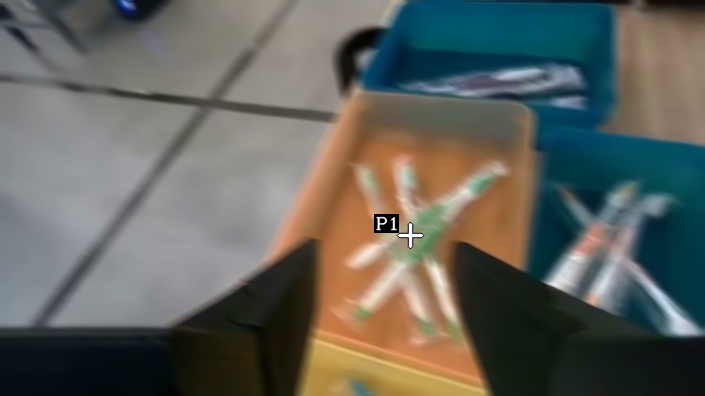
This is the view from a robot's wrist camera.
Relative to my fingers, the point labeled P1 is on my right.
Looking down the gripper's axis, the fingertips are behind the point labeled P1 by 20.2 cm.
